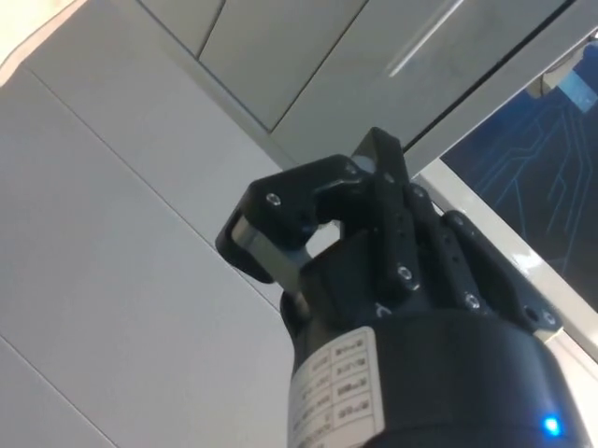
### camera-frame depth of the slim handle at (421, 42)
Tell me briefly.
314 millimetres.

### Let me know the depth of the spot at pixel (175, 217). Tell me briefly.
The camera is 1137 millimetres from the spot at pixel (175, 217).

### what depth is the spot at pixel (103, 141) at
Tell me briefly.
The spot at pixel (103, 141) sits about 1120 millimetres away.

